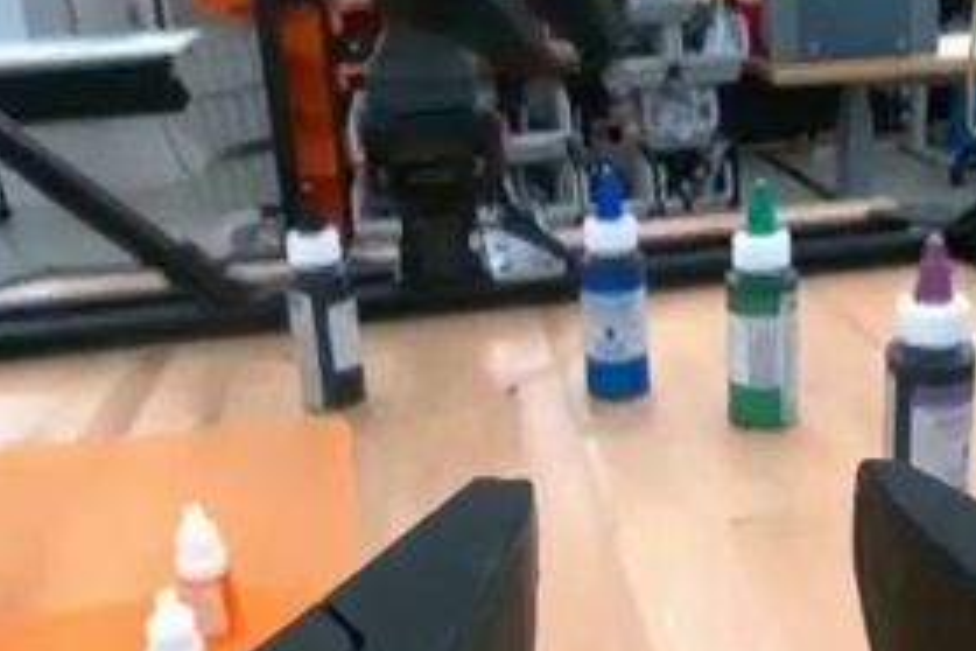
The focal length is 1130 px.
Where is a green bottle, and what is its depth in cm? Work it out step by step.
Location: (760, 288)
Endpoints: (762, 180), (762, 428)
Span in pixels = 428 − 180 = 248 px
Real span ≈ 12.0 cm
Distance from the camera = focal length × real span / span in pixels = 1130 × 12.0 / 248 = 54.7 cm
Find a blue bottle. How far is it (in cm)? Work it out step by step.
Location: (620, 379)
Endpoints: (607, 166), (618, 396)
Span in pixels = √((618 − 607)² + (396 − 166)²) = 230 px
Real span ≈ 12.0 cm
Distance from the camera = focal length × real span / span in pixels = 1130 × 12.0 / 230 = 59.0 cm
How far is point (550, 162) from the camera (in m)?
2.28
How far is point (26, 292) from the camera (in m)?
0.80
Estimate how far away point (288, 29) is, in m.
2.38
